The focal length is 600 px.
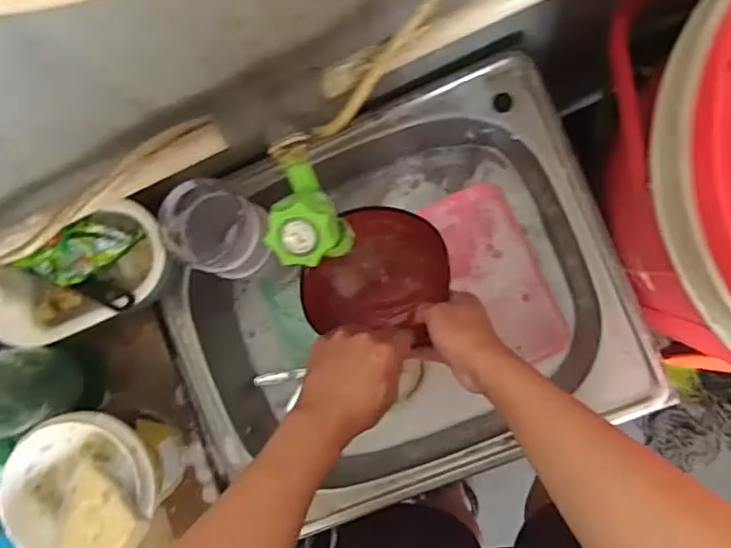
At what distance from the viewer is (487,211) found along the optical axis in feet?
2.460

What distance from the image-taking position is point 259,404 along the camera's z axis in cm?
78.6

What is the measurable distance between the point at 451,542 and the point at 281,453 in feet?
1.561

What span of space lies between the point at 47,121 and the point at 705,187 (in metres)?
0.459

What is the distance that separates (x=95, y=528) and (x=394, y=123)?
475 mm

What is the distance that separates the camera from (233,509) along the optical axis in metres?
0.433

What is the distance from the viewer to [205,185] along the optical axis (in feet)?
1.929

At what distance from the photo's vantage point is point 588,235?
1.997ft

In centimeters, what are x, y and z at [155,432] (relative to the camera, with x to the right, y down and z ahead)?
(-20.9, 15.8, 60.2)

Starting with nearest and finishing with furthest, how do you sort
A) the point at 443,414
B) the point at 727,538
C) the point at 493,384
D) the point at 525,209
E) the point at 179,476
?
the point at 727,538 → the point at 493,384 → the point at 179,476 → the point at 525,209 → the point at 443,414

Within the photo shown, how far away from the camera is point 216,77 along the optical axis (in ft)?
1.566

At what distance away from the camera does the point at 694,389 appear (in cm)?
121.4

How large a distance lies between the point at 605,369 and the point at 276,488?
357mm

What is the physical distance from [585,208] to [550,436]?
0.261 meters

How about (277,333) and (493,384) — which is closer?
(493,384)

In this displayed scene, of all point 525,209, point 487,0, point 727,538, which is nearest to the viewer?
point 727,538

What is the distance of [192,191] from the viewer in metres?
0.593

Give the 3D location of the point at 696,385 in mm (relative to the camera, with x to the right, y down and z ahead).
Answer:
(683, 231, 1209)

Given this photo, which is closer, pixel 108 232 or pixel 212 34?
pixel 212 34

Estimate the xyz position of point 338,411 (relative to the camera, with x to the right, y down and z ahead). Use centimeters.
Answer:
(-2.2, 11.8, 51.1)

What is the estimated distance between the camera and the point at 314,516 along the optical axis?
65.4 centimetres

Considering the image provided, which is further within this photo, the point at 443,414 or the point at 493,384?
the point at 443,414

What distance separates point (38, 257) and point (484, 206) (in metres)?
0.500
